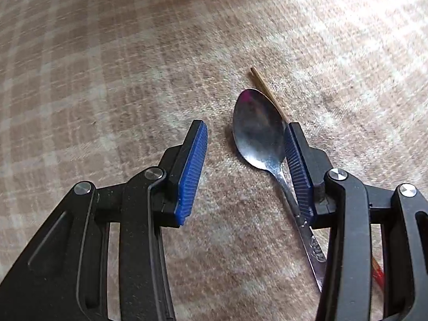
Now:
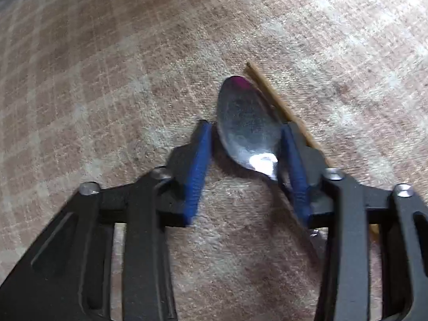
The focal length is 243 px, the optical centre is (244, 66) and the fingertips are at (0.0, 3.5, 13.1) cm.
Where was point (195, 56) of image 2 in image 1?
[209, 56]
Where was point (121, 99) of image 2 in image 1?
[140, 84]
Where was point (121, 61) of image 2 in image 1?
[141, 51]
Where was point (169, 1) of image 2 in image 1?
[188, 3]
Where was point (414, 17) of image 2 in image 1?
[395, 47]
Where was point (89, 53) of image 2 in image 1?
[110, 38]
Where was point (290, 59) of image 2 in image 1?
[288, 69]
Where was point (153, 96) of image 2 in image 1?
[170, 84]
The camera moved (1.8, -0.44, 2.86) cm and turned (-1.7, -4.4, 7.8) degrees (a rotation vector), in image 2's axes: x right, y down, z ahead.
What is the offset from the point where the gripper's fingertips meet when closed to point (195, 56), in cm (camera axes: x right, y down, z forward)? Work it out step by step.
Same point in image 1: (209, 56)
Lens distortion: small
Corrected for the turn = (209, 56) rotated by (1.7, 4.4, -7.8) degrees = (226, 52)
Parallax in x = 226 - 195 = 31 px
Pixels from centre = 226 - 244 = -18 px
Depth = (focal length · move right - pixels from centre · move ahead) / parallax = (243 · 1.8 - (-18) · 2.86) / 31 = (437.4 - (-51.48)) / 31 = 488.88 / 31 = 15.8 cm
Right of the camera = (x - centre x) · depth / focal length = (195 - 244) · 15.8 / 243 = -3.2 cm
Down from the camera = (y - centre y) · depth / focal length = (56 - 66) · 15.8 / 243 = -0.7 cm
From the fingertips = (right, down, depth) - fingertips = (-3.2, -0.7, 15.8) - (0.0, 3.5, 13.1) = (-3.2, -4.2, 2.7) cm
If I closed now, would that point be between the fingertips? no
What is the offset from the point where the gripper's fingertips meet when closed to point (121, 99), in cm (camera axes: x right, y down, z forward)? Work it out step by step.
Same point in image 1: (140, 84)
Lens distortion: too large to triangulate
Depth by eye ≈ 13.7 cm
Right of the camera ≈ -7.7 cm
Down from the camera ≈ 2.0 cm
From the fingertips = (right, down, depth) - fingertips = (-7.7, 2.0, 13.7) - (0.0, 3.5, 13.1) = (-7.7, -1.5, 0.6) cm
If I closed now, would that point be between the fingertips? no
